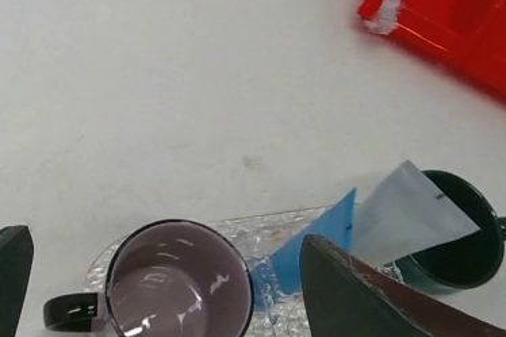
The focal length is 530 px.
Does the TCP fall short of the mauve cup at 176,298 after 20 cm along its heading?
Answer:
no
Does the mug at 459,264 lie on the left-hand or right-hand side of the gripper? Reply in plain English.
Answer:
In the photo, the mug at 459,264 is found to the right of the gripper.
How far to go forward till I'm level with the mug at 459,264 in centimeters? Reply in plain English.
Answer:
Depth-wise, along the approach, the mug at 459,264 lies in front of the fingers by 13.1 cm.
